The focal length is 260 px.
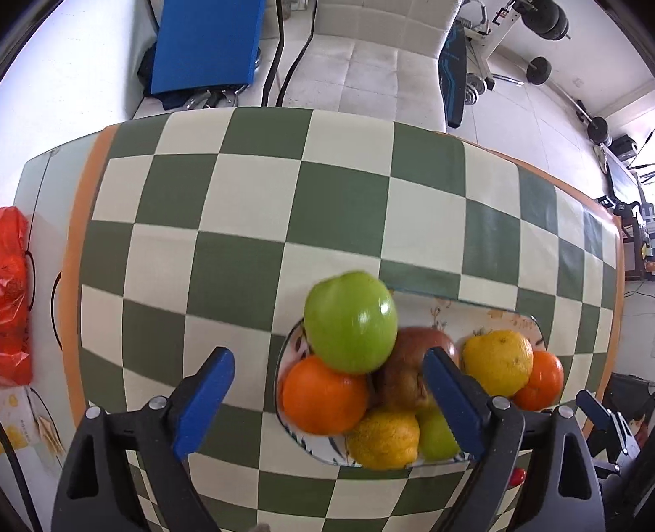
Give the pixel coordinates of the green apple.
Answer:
(349,322)

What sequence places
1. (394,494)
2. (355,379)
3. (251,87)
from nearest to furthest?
1. (355,379)
2. (394,494)
3. (251,87)

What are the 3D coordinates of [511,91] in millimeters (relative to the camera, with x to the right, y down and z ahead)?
(1223, -1188, 1092)

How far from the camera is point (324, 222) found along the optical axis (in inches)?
8.38

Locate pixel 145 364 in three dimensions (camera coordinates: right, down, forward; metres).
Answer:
(-0.181, 0.095, 0.195)

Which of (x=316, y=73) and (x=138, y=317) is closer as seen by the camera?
(x=138, y=317)

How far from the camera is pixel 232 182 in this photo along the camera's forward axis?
0.691 feet

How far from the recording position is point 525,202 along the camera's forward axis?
228mm

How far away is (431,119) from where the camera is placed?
55.4 centimetres

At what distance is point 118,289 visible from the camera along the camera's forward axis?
19.8cm

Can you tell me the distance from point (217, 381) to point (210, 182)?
18.1 centimetres

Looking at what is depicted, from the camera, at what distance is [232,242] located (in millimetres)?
208

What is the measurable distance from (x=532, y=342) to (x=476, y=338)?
0.285 ft

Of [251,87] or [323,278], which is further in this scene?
[251,87]

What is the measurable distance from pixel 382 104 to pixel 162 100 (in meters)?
0.611

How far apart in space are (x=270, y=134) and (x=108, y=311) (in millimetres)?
246

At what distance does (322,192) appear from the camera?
0.214 metres

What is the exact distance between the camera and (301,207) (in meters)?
0.213
